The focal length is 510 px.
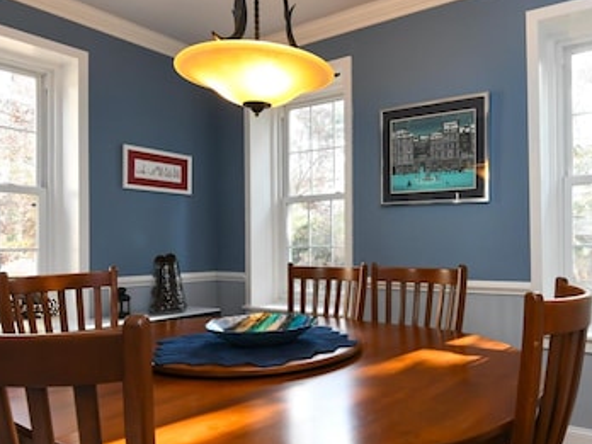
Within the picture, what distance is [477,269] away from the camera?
2780 mm

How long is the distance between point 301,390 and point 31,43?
113 inches

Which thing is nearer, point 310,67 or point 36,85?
point 310,67

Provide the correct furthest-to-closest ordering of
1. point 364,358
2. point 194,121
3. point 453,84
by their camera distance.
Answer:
point 194,121, point 453,84, point 364,358

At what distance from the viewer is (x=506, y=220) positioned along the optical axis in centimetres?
268

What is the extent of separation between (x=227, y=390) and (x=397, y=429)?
488 mm

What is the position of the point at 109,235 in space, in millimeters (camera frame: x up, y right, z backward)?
(-98, -1174, -3573)

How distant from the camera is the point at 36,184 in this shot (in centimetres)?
351

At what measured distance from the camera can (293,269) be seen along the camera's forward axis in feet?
8.65

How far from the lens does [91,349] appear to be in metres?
0.70

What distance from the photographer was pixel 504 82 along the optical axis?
271 centimetres

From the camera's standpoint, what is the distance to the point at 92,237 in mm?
3481

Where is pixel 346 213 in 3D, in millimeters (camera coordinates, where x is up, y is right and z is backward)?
(53, 345, -3394)

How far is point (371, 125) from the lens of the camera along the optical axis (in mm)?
3308

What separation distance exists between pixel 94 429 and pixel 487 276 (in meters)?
2.41

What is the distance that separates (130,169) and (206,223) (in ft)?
2.36

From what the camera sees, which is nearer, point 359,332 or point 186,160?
point 359,332

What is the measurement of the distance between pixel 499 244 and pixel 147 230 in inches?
93.8

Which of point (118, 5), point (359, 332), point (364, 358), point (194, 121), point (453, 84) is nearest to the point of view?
point (364, 358)

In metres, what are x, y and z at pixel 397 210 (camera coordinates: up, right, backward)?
(0.07, 0.64, -3.15)

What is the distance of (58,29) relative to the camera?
3396 mm

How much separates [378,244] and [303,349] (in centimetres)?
170
